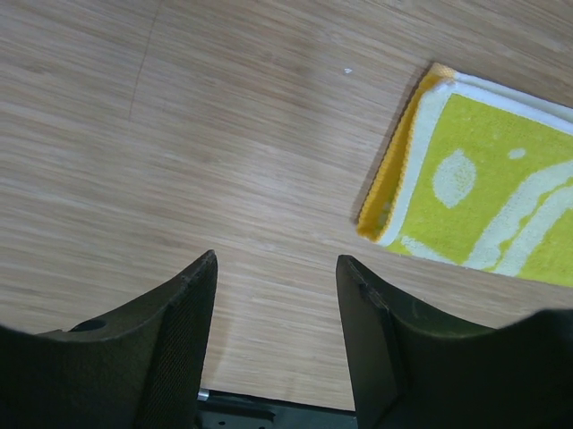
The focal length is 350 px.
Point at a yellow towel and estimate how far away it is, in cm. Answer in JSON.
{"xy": [472, 188], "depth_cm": 23.6}
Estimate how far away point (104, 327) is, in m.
0.07
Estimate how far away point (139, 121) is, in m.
0.21
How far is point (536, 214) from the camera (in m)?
0.25
